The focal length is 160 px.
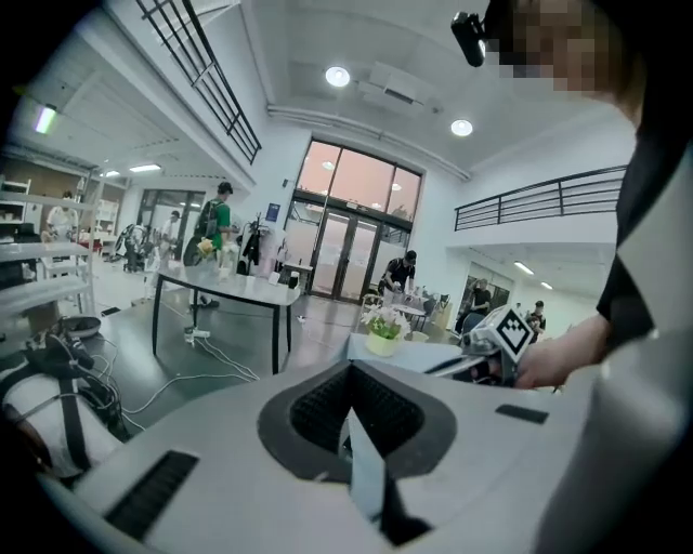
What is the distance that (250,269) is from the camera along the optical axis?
3651 millimetres

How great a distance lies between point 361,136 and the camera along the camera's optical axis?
3.769 metres

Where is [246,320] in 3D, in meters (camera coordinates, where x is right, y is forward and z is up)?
(-1.439, 2.066, -0.597)

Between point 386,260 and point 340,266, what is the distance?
132.0cm

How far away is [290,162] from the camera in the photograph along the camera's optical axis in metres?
3.643

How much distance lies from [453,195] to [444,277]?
8.684 ft

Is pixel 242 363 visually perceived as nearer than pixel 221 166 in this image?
Yes

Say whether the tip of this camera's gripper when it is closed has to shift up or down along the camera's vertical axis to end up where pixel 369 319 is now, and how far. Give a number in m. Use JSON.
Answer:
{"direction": "down", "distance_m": 0.121}

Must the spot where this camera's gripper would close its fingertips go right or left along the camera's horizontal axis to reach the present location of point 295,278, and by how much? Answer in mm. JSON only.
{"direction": "left", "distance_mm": 514}

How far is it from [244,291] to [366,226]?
388.1cm

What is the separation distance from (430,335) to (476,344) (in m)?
3.886

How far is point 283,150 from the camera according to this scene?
355.7cm

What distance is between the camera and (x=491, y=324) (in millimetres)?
200

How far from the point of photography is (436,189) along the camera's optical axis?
168.46 inches

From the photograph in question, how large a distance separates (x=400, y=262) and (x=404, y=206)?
270.8 centimetres

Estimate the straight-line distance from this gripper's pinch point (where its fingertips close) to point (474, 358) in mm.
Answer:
215

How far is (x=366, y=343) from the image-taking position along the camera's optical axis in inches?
27.78

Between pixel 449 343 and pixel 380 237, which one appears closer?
pixel 449 343

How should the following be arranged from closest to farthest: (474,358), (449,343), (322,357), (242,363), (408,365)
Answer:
(474,358) < (408,365) < (242,363) < (322,357) < (449,343)

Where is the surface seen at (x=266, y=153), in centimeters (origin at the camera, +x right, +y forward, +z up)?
(-216.9, 347.9, 335.1)

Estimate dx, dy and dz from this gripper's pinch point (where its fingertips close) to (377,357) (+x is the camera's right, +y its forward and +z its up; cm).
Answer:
(10.7, 50.3, -26.2)

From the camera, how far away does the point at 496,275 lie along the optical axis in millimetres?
4868

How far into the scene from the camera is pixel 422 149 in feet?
12.100

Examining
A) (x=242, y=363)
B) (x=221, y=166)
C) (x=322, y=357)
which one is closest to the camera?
(x=242, y=363)

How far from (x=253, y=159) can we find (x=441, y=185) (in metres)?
5.417

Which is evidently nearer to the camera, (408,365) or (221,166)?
(408,365)

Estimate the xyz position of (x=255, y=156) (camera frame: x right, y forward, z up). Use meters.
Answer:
(-2.459, 3.389, 3.229)
